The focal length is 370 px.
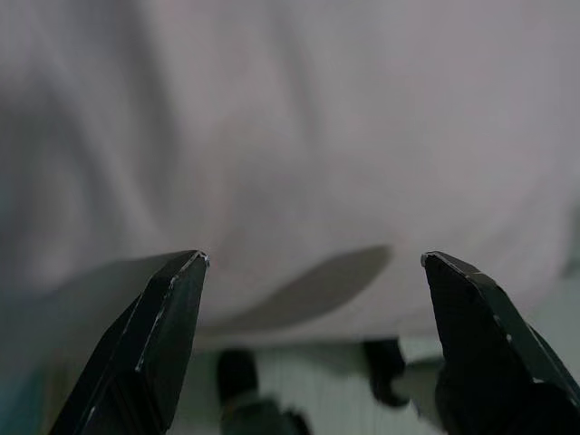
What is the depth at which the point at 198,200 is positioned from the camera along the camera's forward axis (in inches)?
4.03

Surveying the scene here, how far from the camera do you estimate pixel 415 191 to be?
11.7 centimetres

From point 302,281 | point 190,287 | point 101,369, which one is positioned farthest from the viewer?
point 302,281

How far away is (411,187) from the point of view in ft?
0.382

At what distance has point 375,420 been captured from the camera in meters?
0.678

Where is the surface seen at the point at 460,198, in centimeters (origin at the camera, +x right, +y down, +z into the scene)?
(5.7, -0.6, 12.3)

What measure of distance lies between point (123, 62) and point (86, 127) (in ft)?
0.059

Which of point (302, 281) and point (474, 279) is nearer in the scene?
point (474, 279)

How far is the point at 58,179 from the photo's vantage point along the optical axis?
9.1cm

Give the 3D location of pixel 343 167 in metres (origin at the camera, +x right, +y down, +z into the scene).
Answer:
(0.015, -0.014, 0.109)

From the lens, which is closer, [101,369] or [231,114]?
[101,369]

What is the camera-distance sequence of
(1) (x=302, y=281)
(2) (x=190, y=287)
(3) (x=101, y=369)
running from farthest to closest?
(1) (x=302, y=281) > (2) (x=190, y=287) > (3) (x=101, y=369)

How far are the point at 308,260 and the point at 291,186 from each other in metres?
0.027

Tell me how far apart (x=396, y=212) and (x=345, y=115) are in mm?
36

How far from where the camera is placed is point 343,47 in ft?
0.315

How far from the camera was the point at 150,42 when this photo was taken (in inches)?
3.25

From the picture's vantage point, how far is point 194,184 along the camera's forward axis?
0.099 meters

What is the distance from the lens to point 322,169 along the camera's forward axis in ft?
0.353

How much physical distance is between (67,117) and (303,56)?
5.9 centimetres

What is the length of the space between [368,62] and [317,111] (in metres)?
0.019

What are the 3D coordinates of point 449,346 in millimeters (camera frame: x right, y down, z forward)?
(39, 32, 90)

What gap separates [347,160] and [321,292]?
48mm
